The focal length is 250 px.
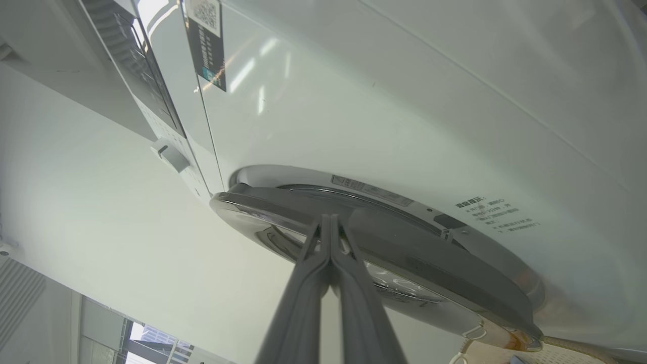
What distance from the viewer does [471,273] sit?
6.41 inches

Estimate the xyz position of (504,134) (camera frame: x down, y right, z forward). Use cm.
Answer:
(-3.0, 8.0, 10.7)

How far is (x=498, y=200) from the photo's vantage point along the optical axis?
0.127m

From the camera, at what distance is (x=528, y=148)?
0.353 feet

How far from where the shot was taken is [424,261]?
154 millimetres

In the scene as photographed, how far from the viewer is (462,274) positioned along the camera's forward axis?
15.9cm

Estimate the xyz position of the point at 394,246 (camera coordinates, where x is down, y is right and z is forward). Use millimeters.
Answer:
(28, 45, 156)

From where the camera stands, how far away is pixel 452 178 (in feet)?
0.418

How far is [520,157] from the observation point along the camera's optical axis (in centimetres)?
10.9

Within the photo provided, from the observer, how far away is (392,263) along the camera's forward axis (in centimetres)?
15.3

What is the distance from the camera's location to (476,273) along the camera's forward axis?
16.4 cm
